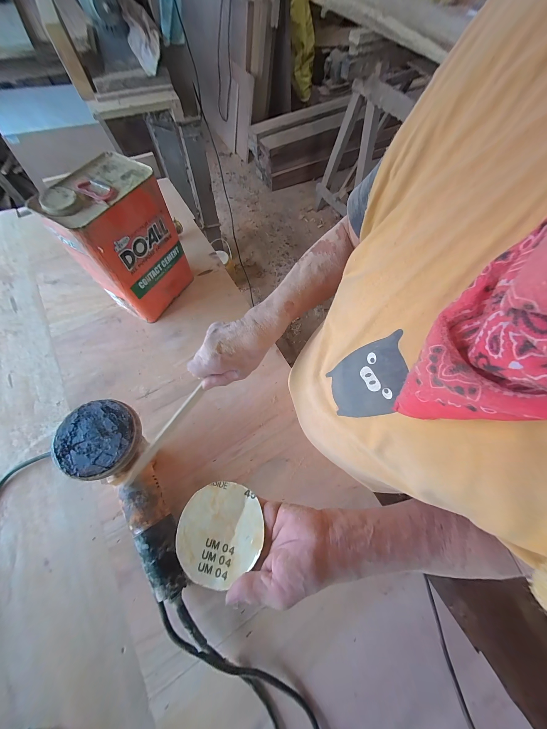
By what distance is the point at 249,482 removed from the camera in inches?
16.42

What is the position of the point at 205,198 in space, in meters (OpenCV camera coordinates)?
(-0.372, -0.909, 1.274)

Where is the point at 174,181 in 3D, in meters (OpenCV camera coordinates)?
(-0.496, -0.923, 1.170)

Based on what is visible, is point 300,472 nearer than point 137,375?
Yes

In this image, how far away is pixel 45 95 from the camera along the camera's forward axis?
1426mm

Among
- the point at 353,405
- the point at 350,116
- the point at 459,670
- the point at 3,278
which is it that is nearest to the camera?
the point at 353,405

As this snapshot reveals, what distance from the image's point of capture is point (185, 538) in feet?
0.941

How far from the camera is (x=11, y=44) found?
110.7cm

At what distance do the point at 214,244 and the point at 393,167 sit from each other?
1.414 metres

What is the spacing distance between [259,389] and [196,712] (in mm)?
449

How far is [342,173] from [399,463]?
8.899 feet

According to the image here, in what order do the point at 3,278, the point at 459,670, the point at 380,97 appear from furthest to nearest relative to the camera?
the point at 380,97 > the point at 3,278 > the point at 459,670

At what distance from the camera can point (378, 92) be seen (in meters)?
1.157

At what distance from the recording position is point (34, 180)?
1.661m

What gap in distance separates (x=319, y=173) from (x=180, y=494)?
257.4 centimetres

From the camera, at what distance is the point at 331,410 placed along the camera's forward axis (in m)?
0.295

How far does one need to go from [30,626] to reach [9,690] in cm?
6.4

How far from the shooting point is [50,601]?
13.67 inches

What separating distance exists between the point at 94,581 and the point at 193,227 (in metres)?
0.772

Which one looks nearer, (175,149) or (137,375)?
(137,375)

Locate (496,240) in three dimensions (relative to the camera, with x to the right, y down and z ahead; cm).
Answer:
(12.9, -7.2, 13.4)

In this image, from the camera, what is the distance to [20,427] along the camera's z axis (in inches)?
17.15

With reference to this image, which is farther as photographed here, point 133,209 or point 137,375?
point 137,375
